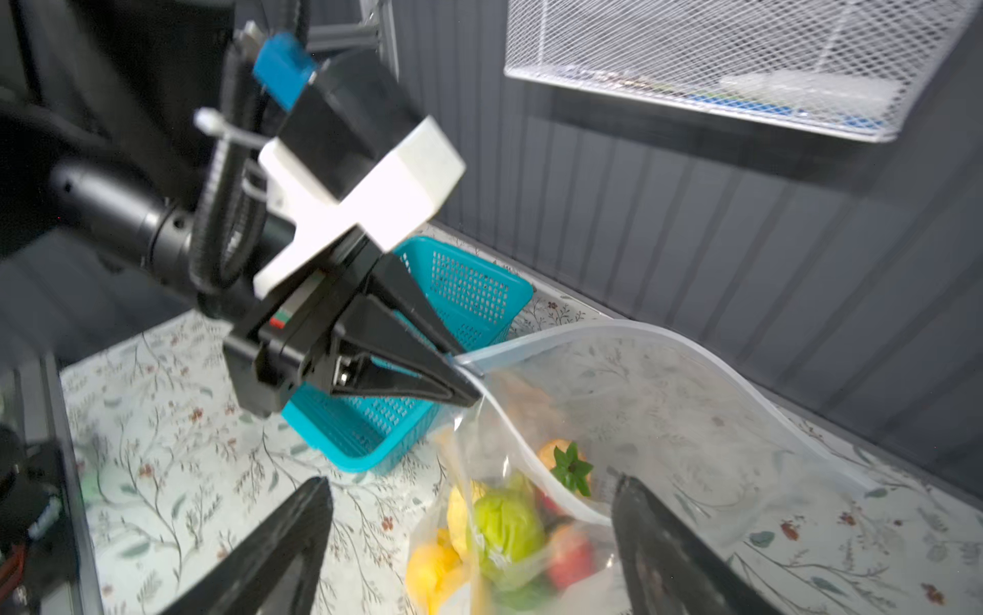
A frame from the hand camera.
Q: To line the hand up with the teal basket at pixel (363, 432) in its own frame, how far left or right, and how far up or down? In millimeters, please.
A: 146mm left, 276mm down
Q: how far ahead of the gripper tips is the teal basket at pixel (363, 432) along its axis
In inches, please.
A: roughly 11.2in
